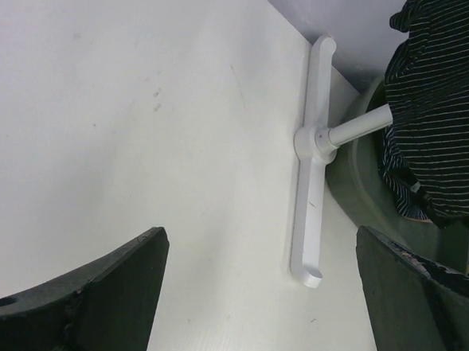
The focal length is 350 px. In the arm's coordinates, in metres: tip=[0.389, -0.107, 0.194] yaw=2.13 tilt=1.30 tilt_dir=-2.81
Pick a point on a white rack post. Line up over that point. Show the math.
White rack post: at (318, 139)
Going straight down, the gripper lands at: (120, 271)
Error right in the picture ≈ 0.213 m
Error up in the picture ≈ 0.176 m
Picture right, in the arm's axes = (cos(yaw), sin(yaw)) = (cos(2.13), sin(2.13)) = (-0.531, 0.848)
Picture up, in the arm's axes = (-sin(yaw), cos(yaw)) = (-0.848, -0.531)
Move = error right * picture right + error up * picture up = 0.213 * (-0.531, 0.848) + 0.176 * (-0.848, -0.531) = (-0.262, 0.087) m
Target = tip + move = (0.389, -0.107) + (-0.262, 0.087) = (0.127, -0.020) m
Distance to move = sqrt((-0.262)^2 + 0.087^2) = 0.276 m
Lined up before the move (within 0.02 m)? 0.276 >= 0.02, so no
